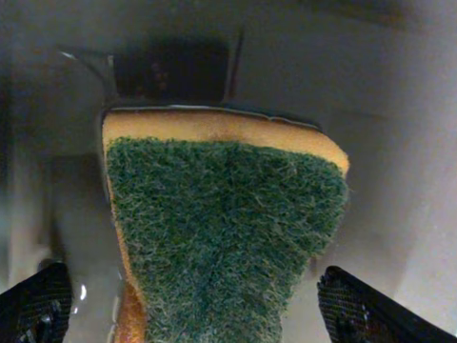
fingertips—the green-and-yellow sponge seen at column 222, row 239 distance? -> approx. 2.4 centimetres
